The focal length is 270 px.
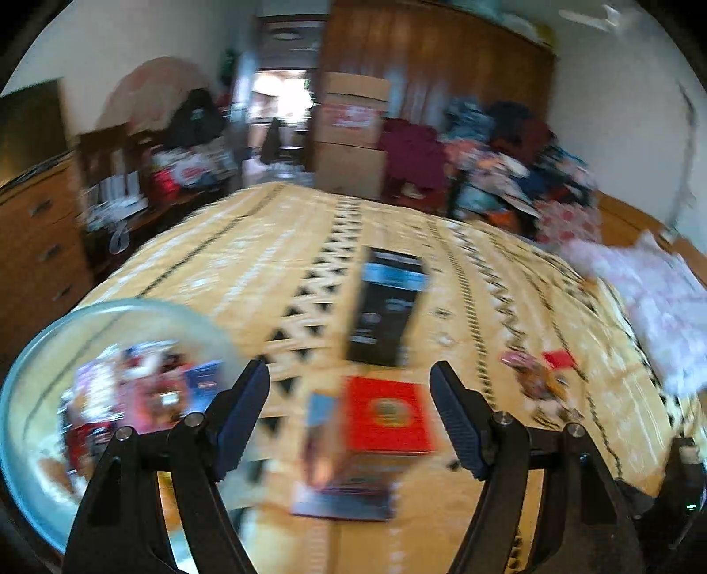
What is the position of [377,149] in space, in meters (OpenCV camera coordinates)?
(0.159, -0.887, 1.494)

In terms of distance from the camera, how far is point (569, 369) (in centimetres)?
51.0

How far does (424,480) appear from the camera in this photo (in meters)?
0.289

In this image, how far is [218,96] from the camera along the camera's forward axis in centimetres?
177.1

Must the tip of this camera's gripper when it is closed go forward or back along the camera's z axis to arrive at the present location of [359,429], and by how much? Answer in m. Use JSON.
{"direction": "forward", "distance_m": 0.058}

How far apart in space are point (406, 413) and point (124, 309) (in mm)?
377

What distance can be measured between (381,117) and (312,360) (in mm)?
1600

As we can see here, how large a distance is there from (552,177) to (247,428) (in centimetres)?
187.3

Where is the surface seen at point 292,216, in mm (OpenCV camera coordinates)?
(-209, -277, 921)

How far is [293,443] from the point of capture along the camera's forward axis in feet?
0.994

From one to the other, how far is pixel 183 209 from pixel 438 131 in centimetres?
180.6

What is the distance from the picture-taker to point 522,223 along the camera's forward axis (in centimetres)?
133.6

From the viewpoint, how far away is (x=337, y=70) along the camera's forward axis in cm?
151.3

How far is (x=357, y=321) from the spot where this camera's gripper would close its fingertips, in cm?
29.3

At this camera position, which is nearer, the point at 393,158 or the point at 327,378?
the point at 327,378

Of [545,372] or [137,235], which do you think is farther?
[137,235]

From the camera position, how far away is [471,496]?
268 mm

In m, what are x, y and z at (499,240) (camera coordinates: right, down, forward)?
(0.713, -0.259, 1.155)

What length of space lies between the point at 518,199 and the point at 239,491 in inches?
71.23

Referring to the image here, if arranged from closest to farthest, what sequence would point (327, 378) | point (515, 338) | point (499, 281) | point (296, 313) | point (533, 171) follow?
1. point (327, 378)
2. point (296, 313)
3. point (515, 338)
4. point (499, 281)
5. point (533, 171)

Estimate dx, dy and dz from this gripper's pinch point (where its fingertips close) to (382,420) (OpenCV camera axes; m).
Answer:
(0.025, 0.065, 0.068)

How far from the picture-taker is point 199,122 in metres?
1.409

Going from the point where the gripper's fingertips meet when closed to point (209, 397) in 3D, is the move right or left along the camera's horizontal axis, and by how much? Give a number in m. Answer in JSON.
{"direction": "left", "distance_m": 0.150}

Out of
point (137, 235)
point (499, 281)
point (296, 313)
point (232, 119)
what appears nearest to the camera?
point (296, 313)

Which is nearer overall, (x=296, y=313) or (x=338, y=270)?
(x=296, y=313)

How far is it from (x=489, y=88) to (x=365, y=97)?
1.016 m

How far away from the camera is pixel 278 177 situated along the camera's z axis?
143.29 inches
